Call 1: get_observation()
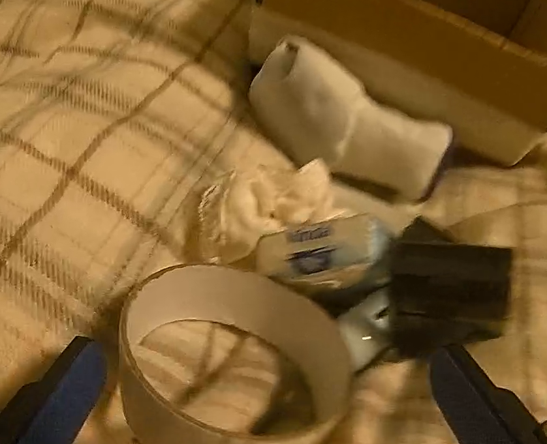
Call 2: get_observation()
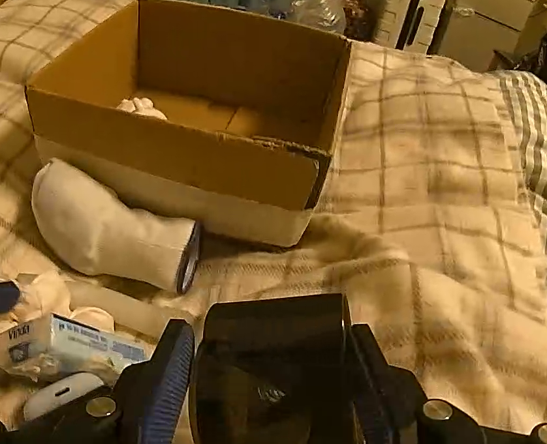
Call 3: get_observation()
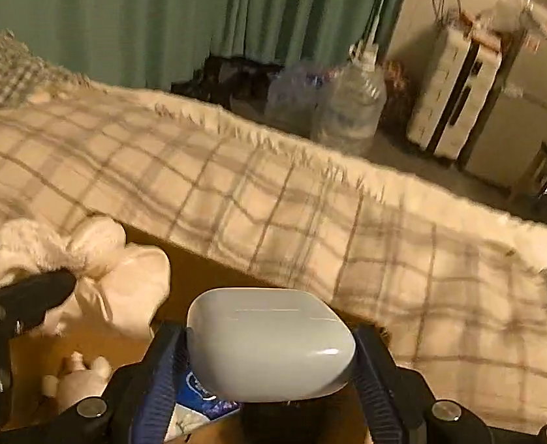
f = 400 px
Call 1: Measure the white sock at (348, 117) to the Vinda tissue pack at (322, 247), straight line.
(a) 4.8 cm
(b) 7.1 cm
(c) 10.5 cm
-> c
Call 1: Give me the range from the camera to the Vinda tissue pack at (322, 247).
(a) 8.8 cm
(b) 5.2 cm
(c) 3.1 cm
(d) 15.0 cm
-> d
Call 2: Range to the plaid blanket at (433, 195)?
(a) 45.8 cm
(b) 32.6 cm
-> b
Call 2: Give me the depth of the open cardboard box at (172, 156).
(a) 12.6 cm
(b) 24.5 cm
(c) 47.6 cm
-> b
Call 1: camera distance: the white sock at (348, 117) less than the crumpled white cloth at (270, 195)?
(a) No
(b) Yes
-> a
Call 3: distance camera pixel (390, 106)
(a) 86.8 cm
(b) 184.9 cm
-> b
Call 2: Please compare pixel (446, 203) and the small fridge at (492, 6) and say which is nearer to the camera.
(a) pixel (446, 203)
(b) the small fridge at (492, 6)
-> a
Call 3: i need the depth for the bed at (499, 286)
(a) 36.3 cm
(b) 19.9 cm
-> a
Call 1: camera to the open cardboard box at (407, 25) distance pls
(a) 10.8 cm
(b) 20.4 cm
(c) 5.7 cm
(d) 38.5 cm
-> b
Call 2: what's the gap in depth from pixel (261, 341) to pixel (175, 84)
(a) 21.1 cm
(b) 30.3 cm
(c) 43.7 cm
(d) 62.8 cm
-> b
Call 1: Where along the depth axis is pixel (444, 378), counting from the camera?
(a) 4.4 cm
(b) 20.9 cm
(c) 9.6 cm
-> c
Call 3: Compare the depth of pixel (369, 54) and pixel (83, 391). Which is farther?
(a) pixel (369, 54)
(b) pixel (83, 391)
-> a
